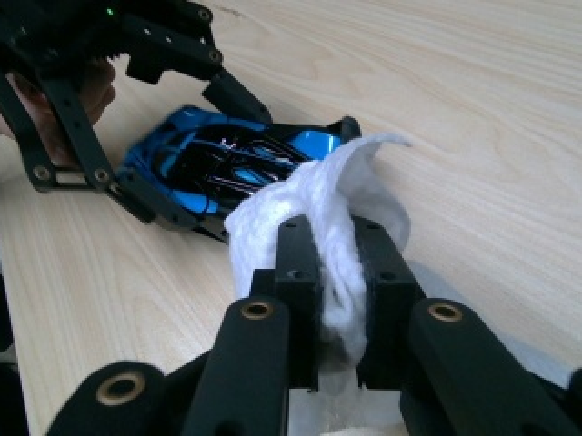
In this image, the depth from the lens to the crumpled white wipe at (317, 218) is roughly 3.7 in.
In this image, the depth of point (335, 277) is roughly 3.3 in.
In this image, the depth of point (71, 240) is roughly 9.6 in.
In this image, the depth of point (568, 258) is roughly 5.6 in.
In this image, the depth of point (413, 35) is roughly 10.0 in.
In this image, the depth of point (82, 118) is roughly 6.6 in.
